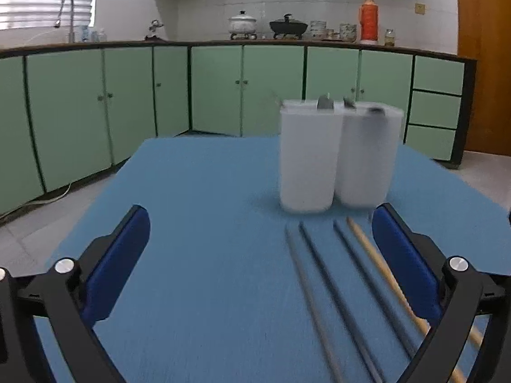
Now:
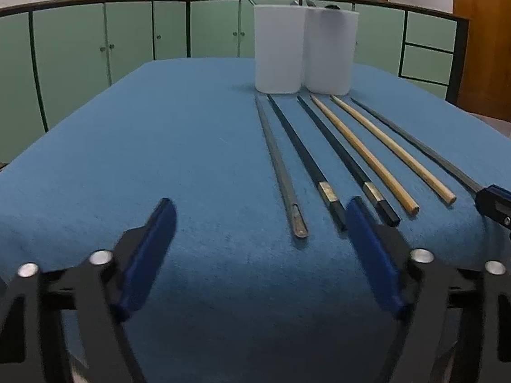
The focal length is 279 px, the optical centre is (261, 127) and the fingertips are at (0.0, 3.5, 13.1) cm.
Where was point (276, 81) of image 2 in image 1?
[307, 198]
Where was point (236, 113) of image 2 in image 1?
[264, 256]
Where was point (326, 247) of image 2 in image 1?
out of view
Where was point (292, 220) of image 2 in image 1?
out of view
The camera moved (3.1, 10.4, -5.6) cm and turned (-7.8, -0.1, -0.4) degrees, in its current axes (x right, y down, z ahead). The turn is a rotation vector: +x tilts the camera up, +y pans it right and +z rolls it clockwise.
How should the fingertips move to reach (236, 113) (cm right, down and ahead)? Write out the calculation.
In image 1: (264, 256)
Lens distortion: too large to triangulate
Depth by eye ≈ 30.3 cm
Right of the camera = (x − centre x) × depth ÷ focal length = (236 − 261) × 30.3 ÷ 279 = -2.7 cm
Down from the camera = (y − centre y) × depth ÷ focal length = (113 − 127) × 30.3 ÷ 279 = -1.5 cm
From the fingertips = (right, down, depth) − fingertips = (-2.7, -1.5, 30.3) − (0.0, 3.5, 13.1) = (-2.7, -5.0, 17.2) cm
Would closing now pinch that exact spot? no
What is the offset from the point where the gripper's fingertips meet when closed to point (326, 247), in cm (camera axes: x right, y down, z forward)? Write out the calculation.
In image 1: out of view, so can't triangulate
Depth by eye ≈ 13.3 cm
Right of the camera ≈ 3.4 cm
Down from the camera ≈ 6.3 cm
From the fingertips = (right, down, depth) − fingertips = (3.4, 6.3, 13.3) − (0.0, 3.5, 13.1) = (3.4, 2.8, 0.2) cm
Would closing now pinch that exact spot? no
